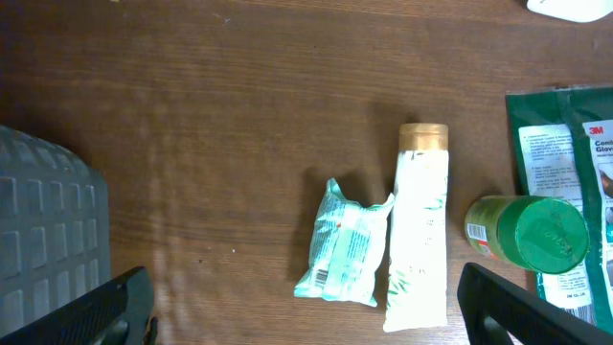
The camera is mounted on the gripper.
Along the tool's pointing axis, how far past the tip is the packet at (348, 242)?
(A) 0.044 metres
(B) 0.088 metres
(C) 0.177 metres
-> C
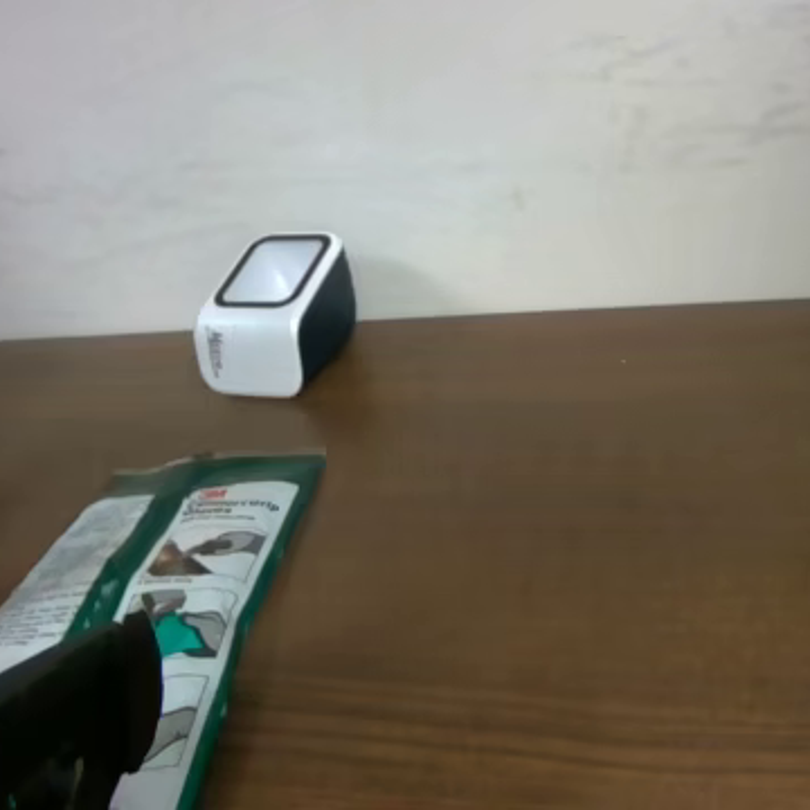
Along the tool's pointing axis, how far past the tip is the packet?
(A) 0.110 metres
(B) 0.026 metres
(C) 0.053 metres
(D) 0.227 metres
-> D
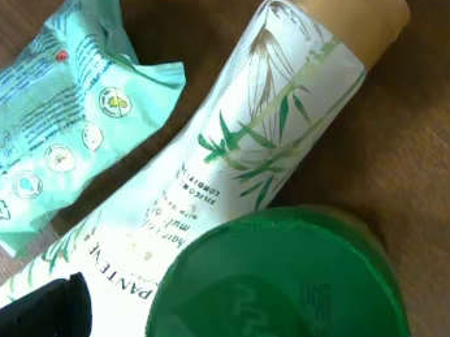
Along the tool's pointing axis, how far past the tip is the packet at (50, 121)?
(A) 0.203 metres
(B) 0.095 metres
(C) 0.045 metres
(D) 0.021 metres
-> B
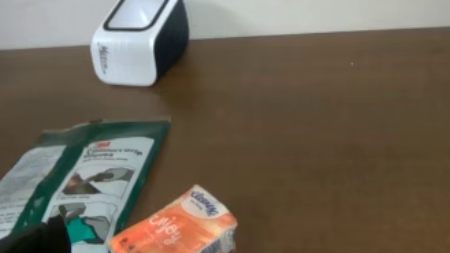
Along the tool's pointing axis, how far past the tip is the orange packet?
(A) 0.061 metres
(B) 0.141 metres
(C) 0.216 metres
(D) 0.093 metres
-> B
